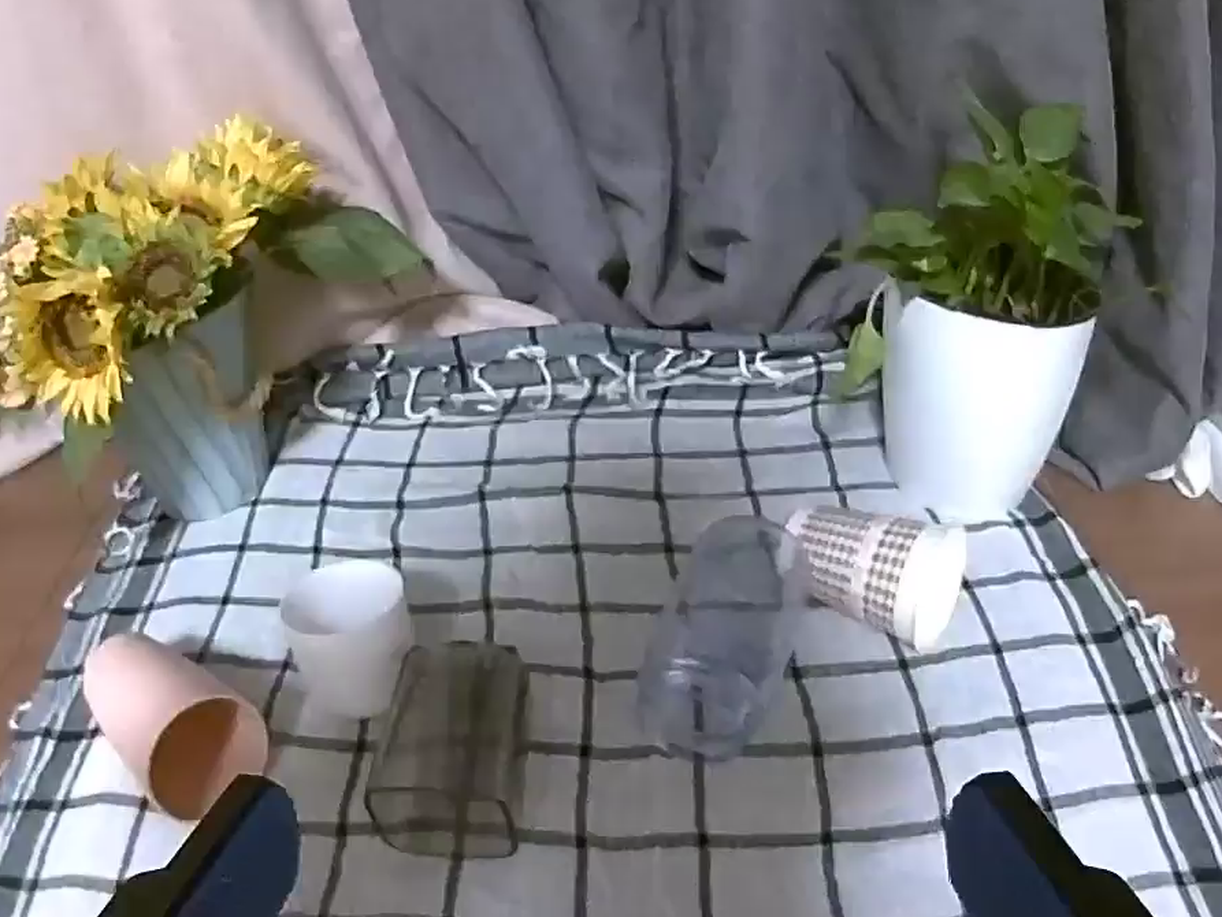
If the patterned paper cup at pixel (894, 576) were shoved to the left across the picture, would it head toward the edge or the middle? the middle
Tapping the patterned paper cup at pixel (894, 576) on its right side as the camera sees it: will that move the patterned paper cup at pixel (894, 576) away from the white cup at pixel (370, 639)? no
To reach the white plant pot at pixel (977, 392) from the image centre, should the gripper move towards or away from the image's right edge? towards
